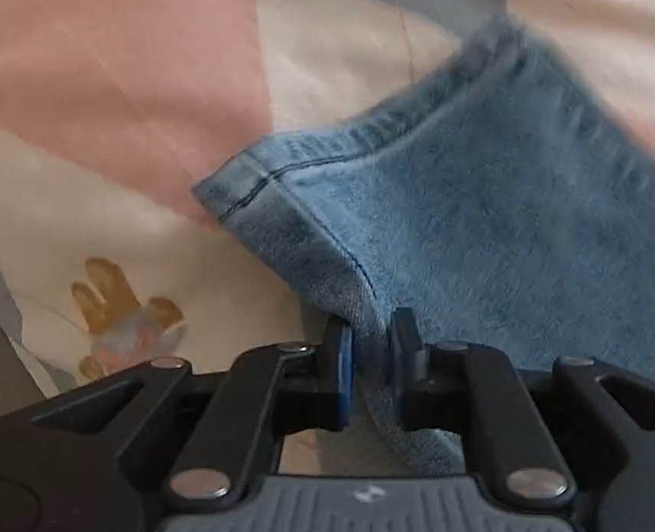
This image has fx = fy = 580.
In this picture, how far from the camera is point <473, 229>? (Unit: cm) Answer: That's 16.2 cm.
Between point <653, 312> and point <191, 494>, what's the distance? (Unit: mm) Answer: Somewhere around 158 mm.
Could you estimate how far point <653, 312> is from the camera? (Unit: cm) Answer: Close to 16.5 cm.
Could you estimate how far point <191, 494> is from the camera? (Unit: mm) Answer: The camera is 65 mm from point <191, 494>.
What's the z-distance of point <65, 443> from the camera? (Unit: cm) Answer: Maybe 7.1 cm.
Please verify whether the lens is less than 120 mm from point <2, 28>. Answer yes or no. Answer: no
